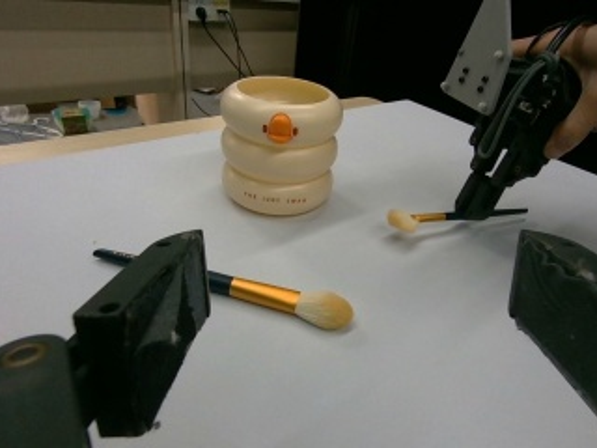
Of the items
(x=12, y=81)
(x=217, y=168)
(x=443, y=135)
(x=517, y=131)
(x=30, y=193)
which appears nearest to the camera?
(x=517, y=131)

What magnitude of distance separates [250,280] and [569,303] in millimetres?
222

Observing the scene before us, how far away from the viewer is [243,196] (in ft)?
1.163

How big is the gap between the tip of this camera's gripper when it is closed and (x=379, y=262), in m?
0.217

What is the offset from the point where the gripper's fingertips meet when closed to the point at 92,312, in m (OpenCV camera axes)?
(-0.051, 0.007, -0.045)

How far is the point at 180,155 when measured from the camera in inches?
17.72

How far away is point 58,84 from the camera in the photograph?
57.56 inches

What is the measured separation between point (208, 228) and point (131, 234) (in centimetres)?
5.8

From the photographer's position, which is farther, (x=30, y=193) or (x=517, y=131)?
(x=30, y=193)

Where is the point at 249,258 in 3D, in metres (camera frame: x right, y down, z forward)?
(-0.037, 0.026, 0.314)

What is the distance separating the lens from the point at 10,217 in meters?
0.329

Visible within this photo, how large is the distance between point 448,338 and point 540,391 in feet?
0.195

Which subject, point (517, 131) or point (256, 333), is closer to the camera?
point (256, 333)

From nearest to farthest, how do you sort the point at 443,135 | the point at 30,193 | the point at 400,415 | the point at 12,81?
1. the point at 400,415
2. the point at 30,193
3. the point at 443,135
4. the point at 12,81

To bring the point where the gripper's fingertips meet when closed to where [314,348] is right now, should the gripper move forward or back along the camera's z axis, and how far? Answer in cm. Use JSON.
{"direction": "forward", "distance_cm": 13.4}

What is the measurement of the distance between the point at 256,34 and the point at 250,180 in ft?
5.322

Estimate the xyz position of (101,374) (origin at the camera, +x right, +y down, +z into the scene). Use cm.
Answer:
(-3.3, 2.5, 6.9)

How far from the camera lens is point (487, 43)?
28.2 cm

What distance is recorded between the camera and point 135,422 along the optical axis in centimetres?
7.2

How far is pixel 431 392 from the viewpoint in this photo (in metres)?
0.226

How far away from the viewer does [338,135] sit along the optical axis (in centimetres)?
54.6

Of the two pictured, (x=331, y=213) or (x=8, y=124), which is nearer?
(x=331, y=213)

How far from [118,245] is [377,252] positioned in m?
0.202

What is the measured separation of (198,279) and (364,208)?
0.311 meters

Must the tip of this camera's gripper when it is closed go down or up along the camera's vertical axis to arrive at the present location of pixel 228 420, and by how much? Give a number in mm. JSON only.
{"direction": "down", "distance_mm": 91}

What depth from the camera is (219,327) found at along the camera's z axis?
25.5 cm

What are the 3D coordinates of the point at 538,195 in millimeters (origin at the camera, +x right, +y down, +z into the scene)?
(279, -34, 450)
